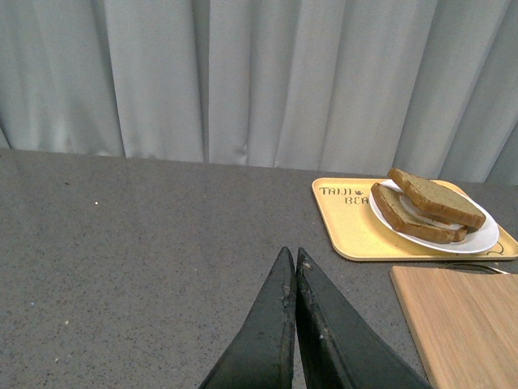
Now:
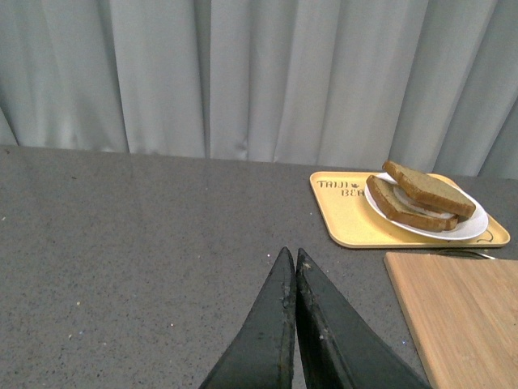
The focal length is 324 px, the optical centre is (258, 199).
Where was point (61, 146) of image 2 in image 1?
[54, 149]
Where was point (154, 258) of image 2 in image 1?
[149, 271]
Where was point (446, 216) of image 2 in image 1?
[455, 227]
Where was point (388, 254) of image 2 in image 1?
[394, 268]
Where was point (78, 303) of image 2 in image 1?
[66, 322]
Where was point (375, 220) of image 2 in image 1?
[381, 230]
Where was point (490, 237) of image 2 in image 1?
[501, 249]
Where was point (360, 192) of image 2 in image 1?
[364, 200]
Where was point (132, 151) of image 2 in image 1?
[128, 156]
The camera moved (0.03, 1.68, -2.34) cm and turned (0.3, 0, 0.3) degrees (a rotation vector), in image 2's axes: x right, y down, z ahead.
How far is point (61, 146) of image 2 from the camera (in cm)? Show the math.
In image 1: (54, 149)
Lens distortion: small
Corrected for the turn = (54, 149) rotated by (-0.3, 0, -0.3) degrees = (54, 152)
Parallax in x = 54 - 61 = -7 px, too small to triangulate
Estimated depth ≈ 73.7 cm
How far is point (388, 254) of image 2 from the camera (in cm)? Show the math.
In image 1: (394, 268)
Lens distortion: small
Corrected for the turn = (394, 268) rotated by (-0.3, 0, -0.3) degrees = (395, 269)
Parallax in y = 269 - 254 = 15 px
Pixels from centre = 269 - 199 = 70 px
Depth = (focal length * move down - pixels from centre * move ahead) / parallax = (324 * 1.68 - 70 * (-2.34)) / 15 = (544.32 - (-163.8)) / 15 = 708.12 / 15 = 47.2 cm
